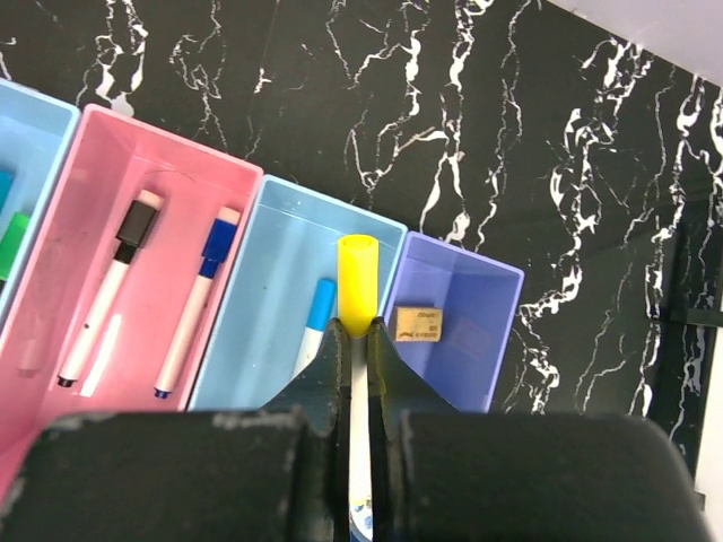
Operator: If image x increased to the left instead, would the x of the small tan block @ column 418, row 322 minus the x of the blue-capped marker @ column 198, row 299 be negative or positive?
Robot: negative
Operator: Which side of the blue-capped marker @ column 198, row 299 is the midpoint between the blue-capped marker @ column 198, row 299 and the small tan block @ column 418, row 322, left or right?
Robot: right
